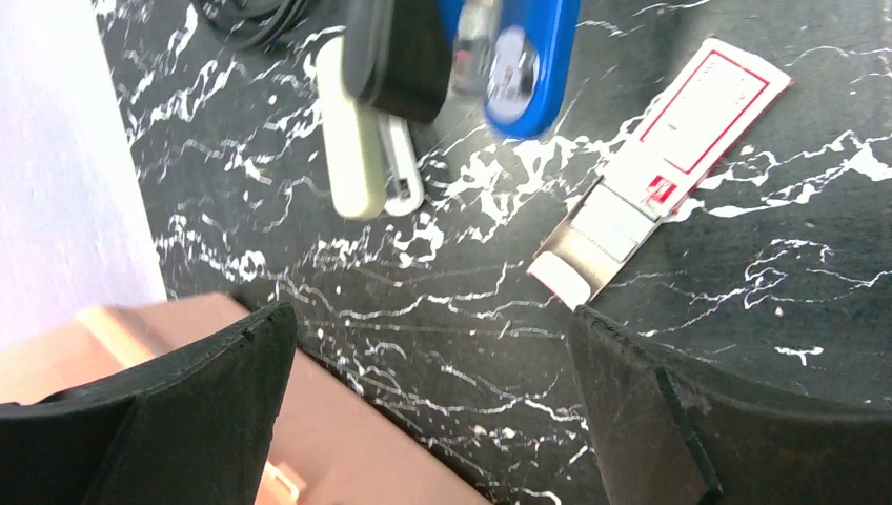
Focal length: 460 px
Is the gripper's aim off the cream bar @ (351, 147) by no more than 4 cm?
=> no
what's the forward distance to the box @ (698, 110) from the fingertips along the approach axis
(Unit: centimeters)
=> 7.7
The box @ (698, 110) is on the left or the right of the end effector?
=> right
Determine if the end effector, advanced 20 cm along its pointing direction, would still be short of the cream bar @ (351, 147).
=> no
